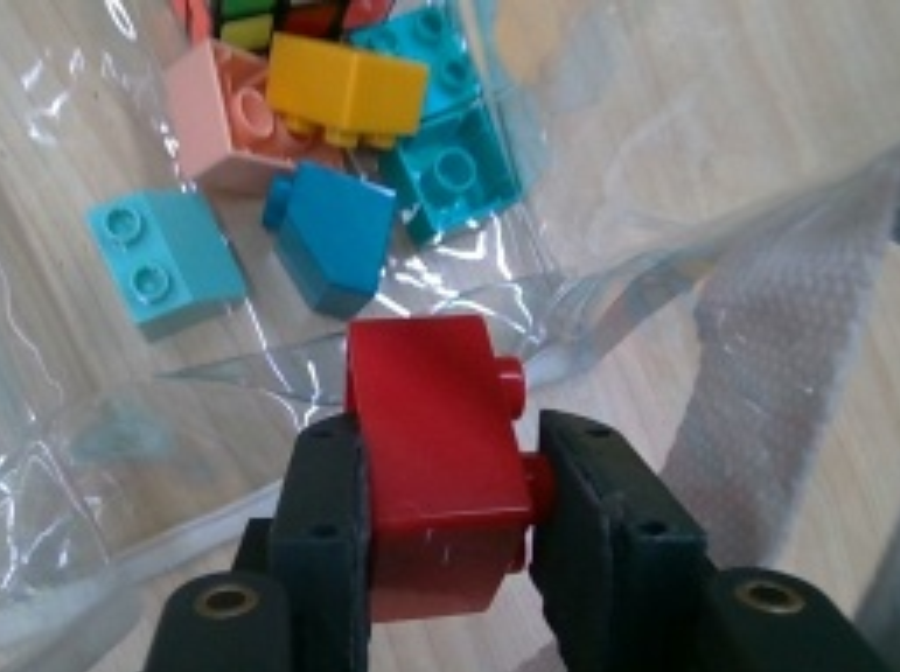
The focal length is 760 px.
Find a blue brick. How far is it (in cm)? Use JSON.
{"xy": [159, 236], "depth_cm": 19.3}
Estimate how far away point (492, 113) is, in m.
0.23
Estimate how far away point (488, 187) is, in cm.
23.1
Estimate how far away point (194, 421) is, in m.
0.22
